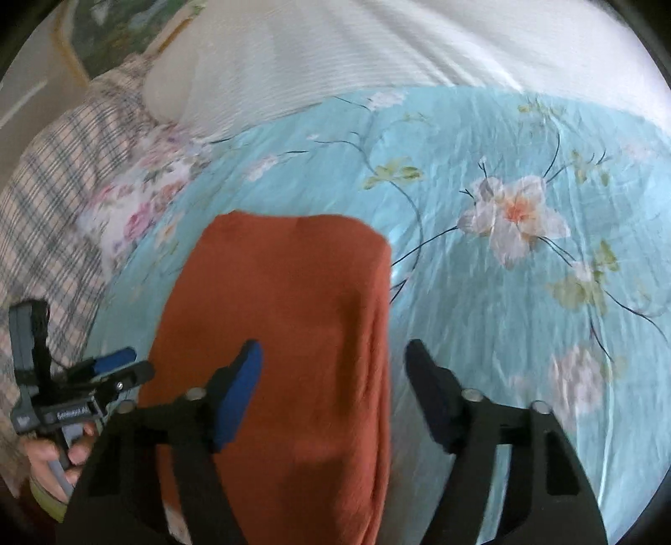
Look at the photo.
Prompt: closer to camera: the spot at <453, 241> or the spot at <466, 293>? Answer in a sentence.
Response: Comparing how far the spot at <453, 241> and the spot at <466, 293> are from the camera, the nearer is the spot at <466, 293>.

Prompt: Work out how far the spot at <170, 149> is from the spot at <391, 447>. Answer in cm. Answer in a sentence.
Response: The real-world distance between the spot at <170, 149> and the spot at <391, 447> is approximately 75.2 centimeters.

Prompt: the depth at the spot at <294, 496>, in cm? Answer in a sentence.
Response: Measured from the camera, the spot at <294, 496> is 10.6 centimeters away.

Prompt: How distant is the spot at <360, 417> from the spot at <294, 496>, in cm? Answer in a sentence.
Response: Measured point to point, the spot at <294, 496> and the spot at <360, 417> are 6.2 centimeters apart.

Prompt: Camera distance of the spot at <391, 447>, in cm? Answer in a sentence.
Response: In this image, the depth of the spot at <391, 447> is roughly 13.2 centimeters.

Prompt: Looking at this photo, is the spot at <360, 417> or the spot at <474, 409> farther from where the picture was taken? Answer in a sentence.
Response: Of the spot at <360, 417> and the spot at <474, 409>, the one with the larger depth is the spot at <360, 417>.

Prompt: If you measured straight from the spot at <474, 409> to the spot at <466, 293> with a ruler, what would you get, in cm? Answer in a sentence.
Response: The Euclidean distance from the spot at <474, 409> to the spot at <466, 293> measures 12.4 centimeters.

Prompt: Say the depth of the spot at <170, 149>. Answer in cm. Answer in a sentence.
Response: The spot at <170, 149> lies at roughly 52.0 centimeters from the camera.

